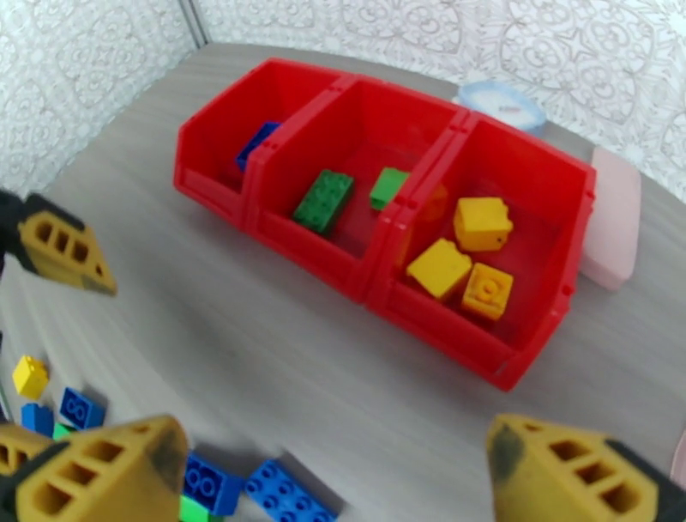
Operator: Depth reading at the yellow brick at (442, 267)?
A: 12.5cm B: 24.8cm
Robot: B
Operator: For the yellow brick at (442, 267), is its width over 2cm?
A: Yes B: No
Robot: A
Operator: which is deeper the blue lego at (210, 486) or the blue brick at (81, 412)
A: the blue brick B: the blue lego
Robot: A
